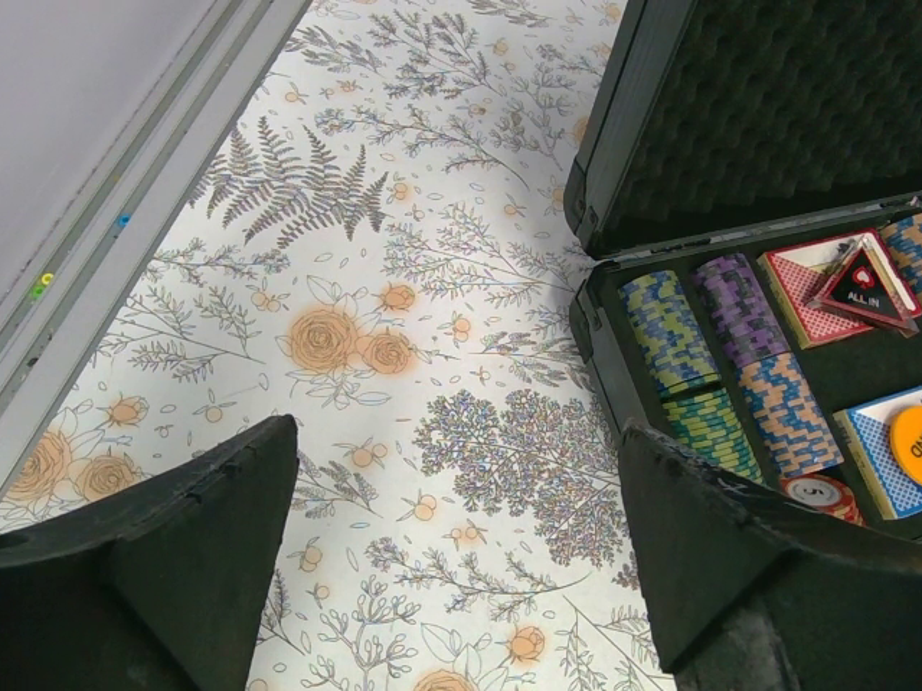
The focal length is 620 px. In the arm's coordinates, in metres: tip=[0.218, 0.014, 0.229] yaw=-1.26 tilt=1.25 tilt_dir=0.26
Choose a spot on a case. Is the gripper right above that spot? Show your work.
Case: at (797, 123)
Spot straight below the gripper: (393, 524)
Error right in the picture ≈ 0.216 m
Error up in the picture ≈ 0.217 m
Picture right, in the arm's axes = (cos(yaw), sin(yaw)) = (cos(-1.26), sin(-1.26)) = (0.306, -0.952)
Picture up, in the arm's axes = (-sin(yaw), cos(yaw)) = (0.952, 0.306)
Move = error right * picture right + error up * picture up = 0.216 * (0.306, -0.952) + 0.217 * (0.952, 0.306) = (0.273, -0.139) m
Target = tip + move = (0.218, 0.014) + (0.273, -0.139) = (0.491, -0.125) m
Distance to move = sqrt(0.273^2 + (-0.139)^2) = 0.306 m
Lined up (within 0.02 m)? 0.306 >= 0.02, so no
